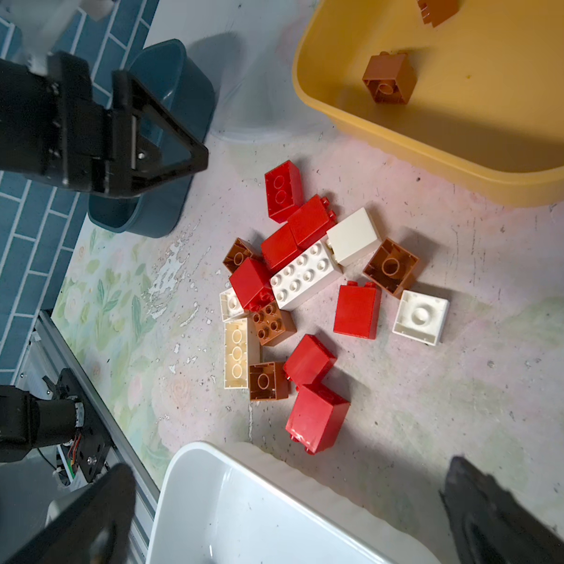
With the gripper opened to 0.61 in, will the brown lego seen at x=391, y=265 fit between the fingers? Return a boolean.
false
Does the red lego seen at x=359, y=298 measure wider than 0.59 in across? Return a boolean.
true
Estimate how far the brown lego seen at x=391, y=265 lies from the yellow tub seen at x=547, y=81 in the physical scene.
Best guess: 6.2 in.
